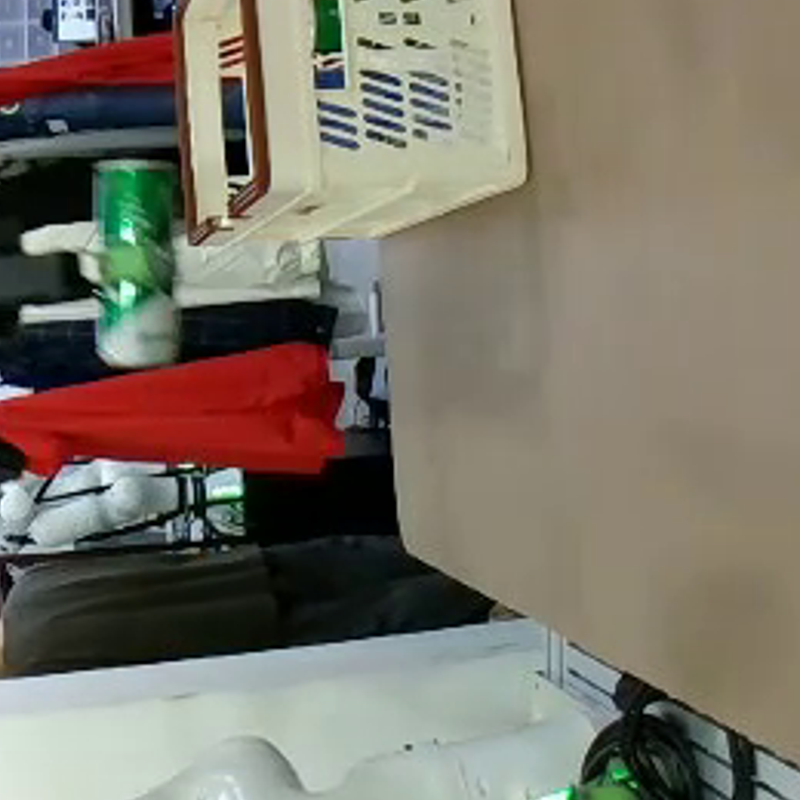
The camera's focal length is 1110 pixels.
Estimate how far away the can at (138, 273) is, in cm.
73.3
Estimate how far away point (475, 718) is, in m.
2.183
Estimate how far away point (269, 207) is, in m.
0.804
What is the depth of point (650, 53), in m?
0.604
